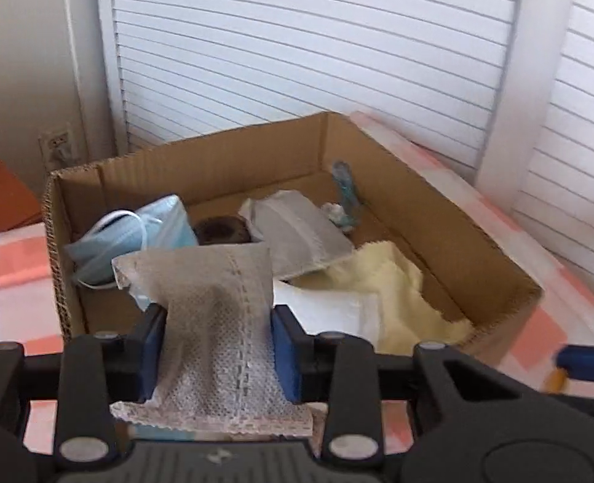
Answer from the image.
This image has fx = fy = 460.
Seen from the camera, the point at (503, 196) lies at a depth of 0.455 m.
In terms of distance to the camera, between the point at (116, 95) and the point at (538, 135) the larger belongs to the point at (116, 95).
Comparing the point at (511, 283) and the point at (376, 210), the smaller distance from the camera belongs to the point at (511, 283).
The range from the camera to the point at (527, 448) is 0.059 m.
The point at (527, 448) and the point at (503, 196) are 0.444 m apart.
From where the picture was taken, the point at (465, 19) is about 0.416 m away.
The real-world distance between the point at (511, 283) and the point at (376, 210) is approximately 0.145 m.
